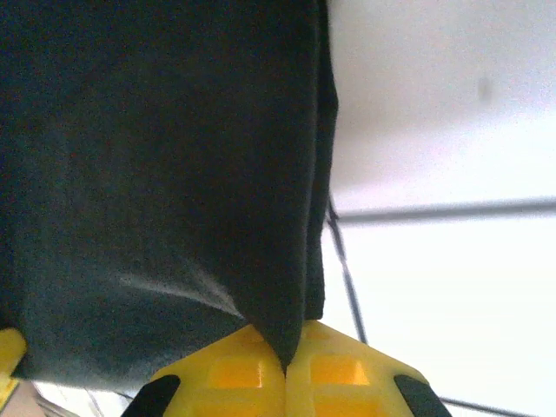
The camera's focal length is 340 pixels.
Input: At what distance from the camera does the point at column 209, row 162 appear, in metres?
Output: about 0.152 m
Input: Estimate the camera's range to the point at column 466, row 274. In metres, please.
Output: about 0.134 m
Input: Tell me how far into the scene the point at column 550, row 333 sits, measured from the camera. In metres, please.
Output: about 0.128 m
